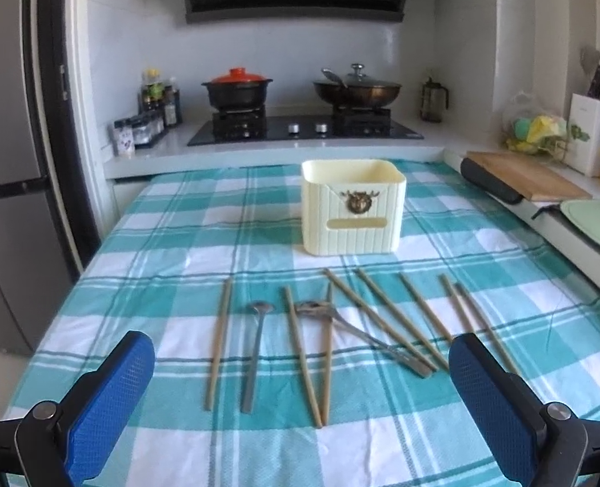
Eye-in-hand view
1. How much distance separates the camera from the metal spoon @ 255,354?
38.0 cm, roughly.
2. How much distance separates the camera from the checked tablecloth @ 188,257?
56.9 cm, roughly.
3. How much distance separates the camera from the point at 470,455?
25.4 cm, roughly.
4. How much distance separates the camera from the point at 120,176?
92.6 cm, roughly.
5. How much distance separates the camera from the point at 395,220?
54.8 cm, roughly.
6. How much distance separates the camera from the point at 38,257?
95.6 cm, roughly.
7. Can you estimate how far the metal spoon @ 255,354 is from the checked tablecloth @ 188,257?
Roughly 25.4 cm.
